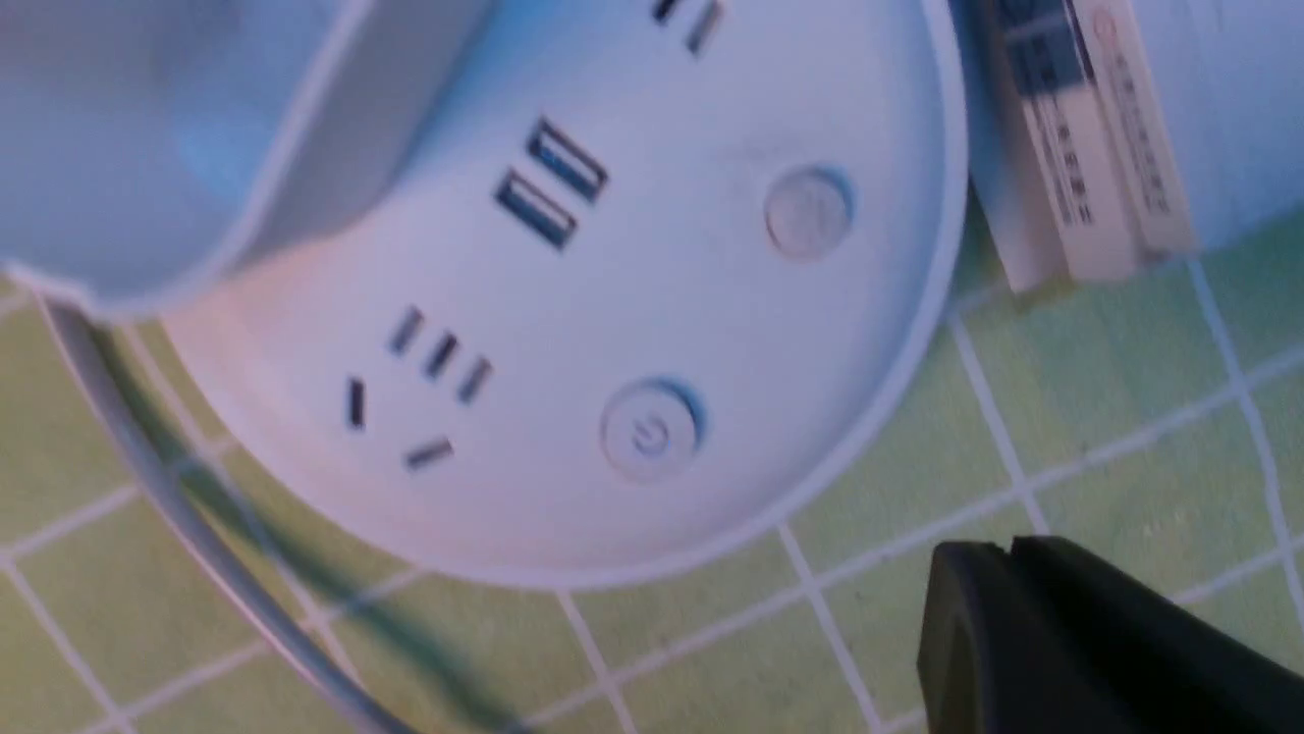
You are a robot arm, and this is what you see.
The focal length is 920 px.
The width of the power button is 1.6cm.
